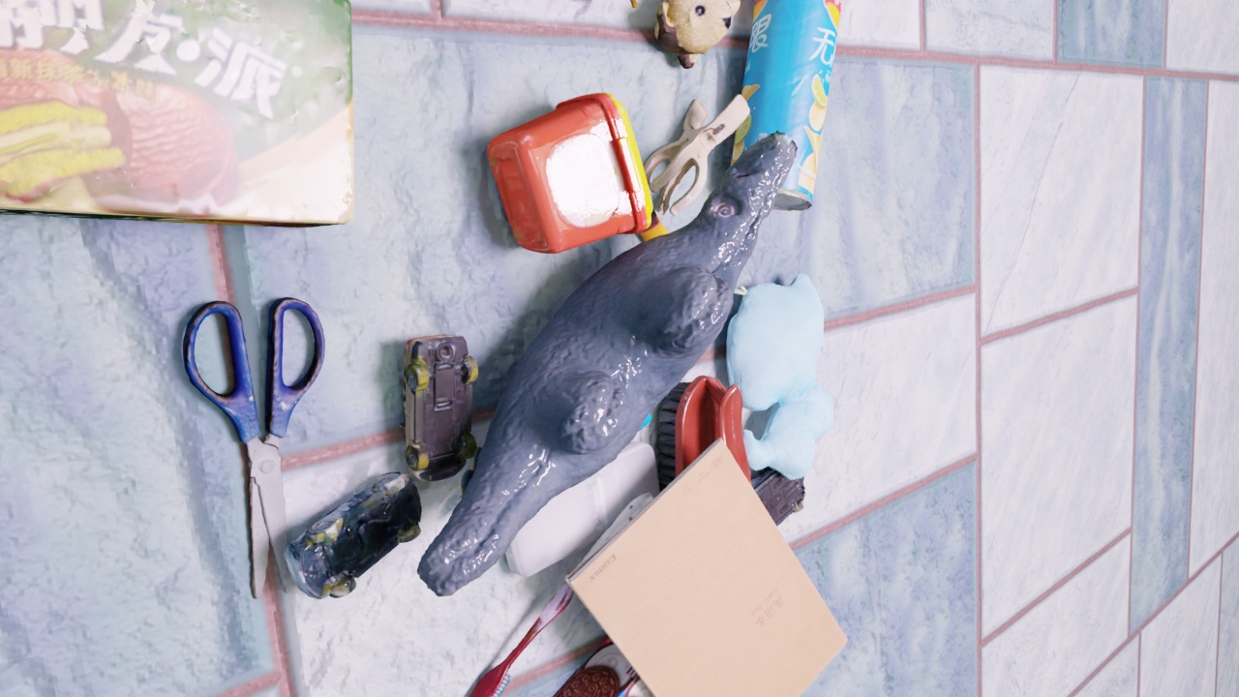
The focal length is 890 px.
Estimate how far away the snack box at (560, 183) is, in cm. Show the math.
Edge pixels: (559, 103), (599, 240)
Physical span across the view ≈ 9.1 cm
Span in the image = √((599 - 559)² + (240 - 103)²) = 143 px
Distance = focal length · physical span / span in the image = 890 · 9.1 / 143 = 56.6 cm
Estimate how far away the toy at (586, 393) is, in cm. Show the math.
Edge pixels: (794, 141), (422, 580)
Physical span across the view ≈ 36.5 cm
Span in the image = √((794 - 422)² + (580 - 141)²) = 575 px
Distance = focal length · physical span / span in the image = 890 · 36.5 / 575 = 56.5 cm
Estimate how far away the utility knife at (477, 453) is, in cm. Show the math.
Edge pixels: (463, 473), (652, 422)
Physical span across the view ≈ 13.3 cm
Span in the image = √((652 - 463)² + (473 - 422)²) = 196 px
Distance = focal length · physical span / span in the image = 890 · 13.3 / 196 = 60.4 cm
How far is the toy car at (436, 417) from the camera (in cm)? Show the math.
Edge pixels: (440, 334), (439, 481)
Physical span across the view ≈ 8.9 cm
Span in the image = √((440 - 439)² + (481 - 334)²) = 147 px
Distance = focal length · physical span / span in the image = 890 · 8.9 / 147 = 53.9 cm
